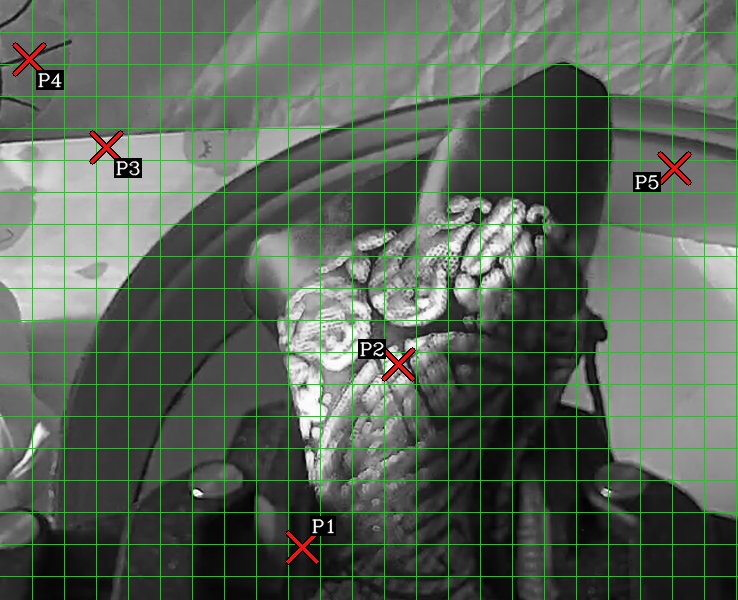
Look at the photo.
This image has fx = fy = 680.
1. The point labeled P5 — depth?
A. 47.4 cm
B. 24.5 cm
B.
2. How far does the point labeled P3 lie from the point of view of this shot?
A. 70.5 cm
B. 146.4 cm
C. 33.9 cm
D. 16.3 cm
C.
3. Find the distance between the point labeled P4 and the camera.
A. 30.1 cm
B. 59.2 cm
A.
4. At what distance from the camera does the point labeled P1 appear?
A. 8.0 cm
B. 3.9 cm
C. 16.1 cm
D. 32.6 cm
A.
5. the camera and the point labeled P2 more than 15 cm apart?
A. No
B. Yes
A.
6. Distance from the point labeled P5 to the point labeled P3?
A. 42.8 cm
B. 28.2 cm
B.
